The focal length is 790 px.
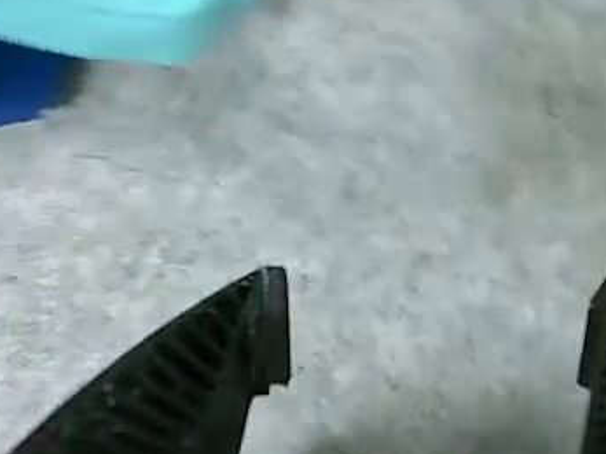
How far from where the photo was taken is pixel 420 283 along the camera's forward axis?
232 millimetres

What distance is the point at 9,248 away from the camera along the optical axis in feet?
0.786

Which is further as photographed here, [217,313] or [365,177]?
[365,177]

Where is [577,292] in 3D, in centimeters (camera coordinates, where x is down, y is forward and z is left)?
(1.9, 23.0, -7.9)

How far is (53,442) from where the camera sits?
3.63 inches

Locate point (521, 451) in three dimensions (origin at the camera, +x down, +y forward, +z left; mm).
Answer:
(68, 249, -67)

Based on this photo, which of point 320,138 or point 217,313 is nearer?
point 217,313

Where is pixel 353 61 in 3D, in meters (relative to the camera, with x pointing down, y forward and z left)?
(-0.044, 0.209, -0.014)

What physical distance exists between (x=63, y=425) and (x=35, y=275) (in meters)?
0.156

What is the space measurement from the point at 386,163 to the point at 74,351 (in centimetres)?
11.2

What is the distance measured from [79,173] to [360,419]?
0.112 m

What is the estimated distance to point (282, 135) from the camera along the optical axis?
0.217m

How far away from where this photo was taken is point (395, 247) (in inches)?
8.98

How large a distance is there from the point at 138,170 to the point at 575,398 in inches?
5.74

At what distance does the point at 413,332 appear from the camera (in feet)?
0.780

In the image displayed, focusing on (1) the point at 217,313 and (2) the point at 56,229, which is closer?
(1) the point at 217,313

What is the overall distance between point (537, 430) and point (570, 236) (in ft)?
0.207

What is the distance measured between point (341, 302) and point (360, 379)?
1.02 inches

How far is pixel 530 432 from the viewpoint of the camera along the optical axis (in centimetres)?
24.7

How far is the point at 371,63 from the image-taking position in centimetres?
20.9

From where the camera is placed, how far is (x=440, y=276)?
0.231 metres
